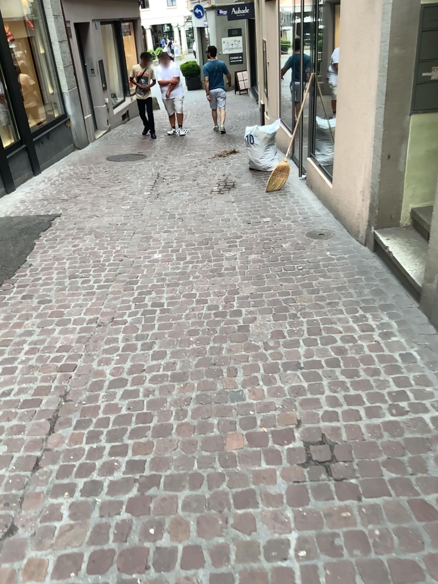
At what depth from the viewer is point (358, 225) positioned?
4.14 metres

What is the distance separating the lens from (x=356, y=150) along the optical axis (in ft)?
13.1

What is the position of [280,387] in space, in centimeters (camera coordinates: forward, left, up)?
(249, -32, -52)

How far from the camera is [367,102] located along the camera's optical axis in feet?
11.7

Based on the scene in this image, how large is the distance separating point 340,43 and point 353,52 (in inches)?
16.9

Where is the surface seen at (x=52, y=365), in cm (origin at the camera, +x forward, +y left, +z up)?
(287, 98, -47)

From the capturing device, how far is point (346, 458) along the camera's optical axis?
2.02 m

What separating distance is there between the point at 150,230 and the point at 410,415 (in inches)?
132

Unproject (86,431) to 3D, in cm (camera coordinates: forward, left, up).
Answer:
(232, 63, -70)

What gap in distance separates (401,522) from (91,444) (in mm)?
1343

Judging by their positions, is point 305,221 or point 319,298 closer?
point 319,298

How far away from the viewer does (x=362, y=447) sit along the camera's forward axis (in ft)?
6.79

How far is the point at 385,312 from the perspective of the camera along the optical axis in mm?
3068

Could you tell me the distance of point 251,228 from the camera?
479cm

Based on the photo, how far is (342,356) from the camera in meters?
2.69

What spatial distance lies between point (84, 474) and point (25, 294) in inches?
82.5

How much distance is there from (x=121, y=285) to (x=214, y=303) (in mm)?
860

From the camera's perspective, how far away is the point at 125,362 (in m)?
2.83

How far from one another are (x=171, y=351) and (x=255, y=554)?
140 centimetres

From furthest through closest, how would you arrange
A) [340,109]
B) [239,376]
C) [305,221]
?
[305,221] → [340,109] → [239,376]

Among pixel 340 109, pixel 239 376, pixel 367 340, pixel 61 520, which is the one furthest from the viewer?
pixel 340 109

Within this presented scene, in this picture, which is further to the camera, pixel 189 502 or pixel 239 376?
pixel 239 376

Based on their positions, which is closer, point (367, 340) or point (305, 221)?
point (367, 340)
